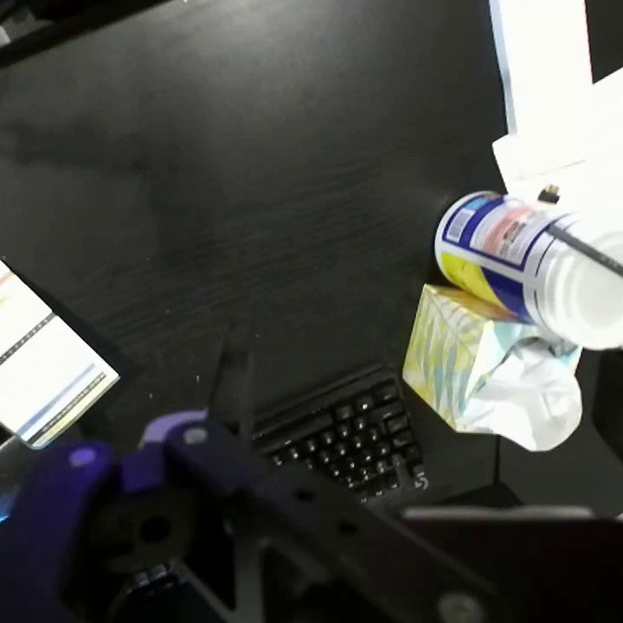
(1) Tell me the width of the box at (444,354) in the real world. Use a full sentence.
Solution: The box at (444,354) measures 0.110 m across.
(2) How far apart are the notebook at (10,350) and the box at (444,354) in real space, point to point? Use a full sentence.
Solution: The vector from the notebook at (10,350) to the box at (444,354) has a length of 0.404 m.
